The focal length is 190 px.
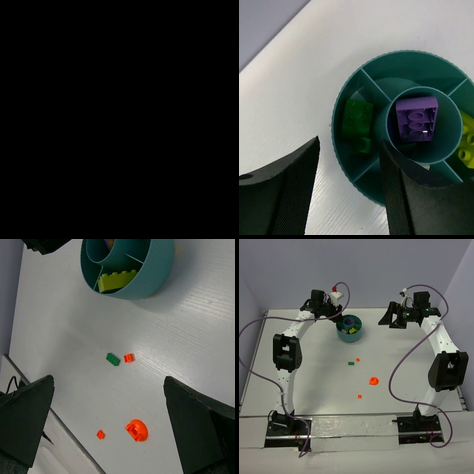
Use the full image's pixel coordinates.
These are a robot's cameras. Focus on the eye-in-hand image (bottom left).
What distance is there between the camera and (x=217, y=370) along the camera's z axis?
11.82 inches

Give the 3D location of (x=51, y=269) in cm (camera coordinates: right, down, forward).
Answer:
(-20.0, -26.3, 57.2)

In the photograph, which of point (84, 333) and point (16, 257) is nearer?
point (84, 333)

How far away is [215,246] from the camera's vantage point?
0.290 metres

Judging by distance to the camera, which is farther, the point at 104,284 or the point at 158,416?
the point at 158,416

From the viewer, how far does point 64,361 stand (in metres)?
0.560

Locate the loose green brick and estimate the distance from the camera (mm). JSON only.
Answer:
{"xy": [112, 358], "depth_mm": 427}

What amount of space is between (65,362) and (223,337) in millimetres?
409

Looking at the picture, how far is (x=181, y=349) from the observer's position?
1.102ft

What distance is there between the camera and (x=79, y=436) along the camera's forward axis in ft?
1.769

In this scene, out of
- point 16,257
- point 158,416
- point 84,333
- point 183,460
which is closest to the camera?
point 183,460

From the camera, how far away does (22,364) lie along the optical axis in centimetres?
74.4

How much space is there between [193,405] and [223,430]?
25 mm

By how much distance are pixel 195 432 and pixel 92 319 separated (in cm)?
41.3

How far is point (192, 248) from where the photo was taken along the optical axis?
0.311 meters

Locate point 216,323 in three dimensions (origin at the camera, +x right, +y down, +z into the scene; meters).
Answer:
(0.153, -0.051, 0.297)

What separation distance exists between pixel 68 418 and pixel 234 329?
1.579 feet

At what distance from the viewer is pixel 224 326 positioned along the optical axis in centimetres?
29.0
